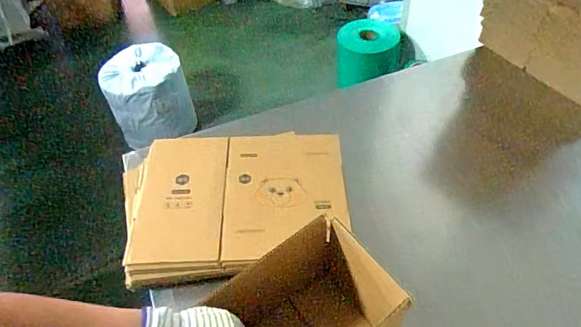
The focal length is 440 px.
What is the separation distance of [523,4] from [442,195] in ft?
1.988

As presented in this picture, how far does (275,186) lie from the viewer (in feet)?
2.766

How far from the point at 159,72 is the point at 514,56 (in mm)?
1653

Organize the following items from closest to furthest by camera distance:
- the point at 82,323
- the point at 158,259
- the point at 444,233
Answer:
the point at 82,323
the point at 158,259
the point at 444,233

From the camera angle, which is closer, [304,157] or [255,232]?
[255,232]

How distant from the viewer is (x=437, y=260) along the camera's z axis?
4.800 ft

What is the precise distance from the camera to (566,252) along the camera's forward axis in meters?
1.274

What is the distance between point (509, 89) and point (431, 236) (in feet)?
1.723

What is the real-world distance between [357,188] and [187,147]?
747mm

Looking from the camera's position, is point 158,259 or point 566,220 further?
point 566,220

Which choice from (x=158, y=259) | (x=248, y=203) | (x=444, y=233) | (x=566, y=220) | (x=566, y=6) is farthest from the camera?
(x=444, y=233)

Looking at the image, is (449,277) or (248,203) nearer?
(248,203)

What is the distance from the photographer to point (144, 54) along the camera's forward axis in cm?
238.7

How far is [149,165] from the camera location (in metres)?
0.905

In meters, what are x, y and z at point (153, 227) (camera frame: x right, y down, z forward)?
(-0.245, 0.115, 0.784)

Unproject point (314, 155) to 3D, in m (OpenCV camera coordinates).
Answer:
(0.049, -0.017, 0.895)

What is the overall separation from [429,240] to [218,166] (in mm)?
880

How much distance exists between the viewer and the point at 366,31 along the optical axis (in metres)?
2.368

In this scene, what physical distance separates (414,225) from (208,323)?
1.101 m

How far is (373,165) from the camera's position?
1478 millimetres

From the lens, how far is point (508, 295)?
138.3cm

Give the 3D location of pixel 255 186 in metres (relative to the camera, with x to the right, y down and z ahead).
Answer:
(-0.067, 0.044, 0.846)

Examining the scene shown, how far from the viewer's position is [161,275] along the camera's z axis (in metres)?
0.746
